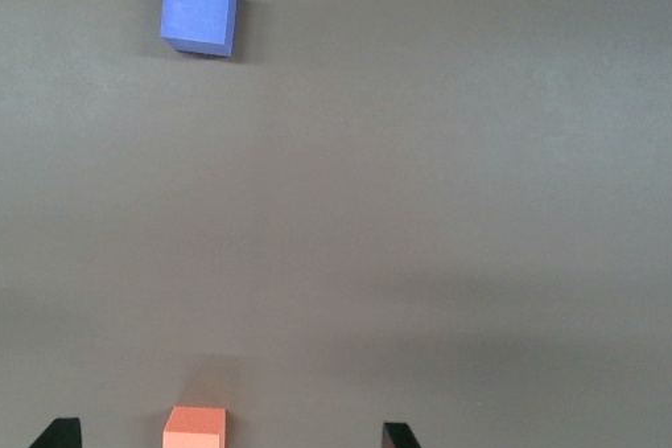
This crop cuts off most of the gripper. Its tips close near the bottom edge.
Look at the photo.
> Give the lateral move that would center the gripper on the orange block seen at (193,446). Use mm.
Left by 66mm.
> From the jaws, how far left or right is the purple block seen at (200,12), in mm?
Left by 48mm.
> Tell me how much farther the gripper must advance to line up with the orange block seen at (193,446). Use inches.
13.7in.
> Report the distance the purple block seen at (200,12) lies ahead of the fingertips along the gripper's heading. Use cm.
31.8cm.
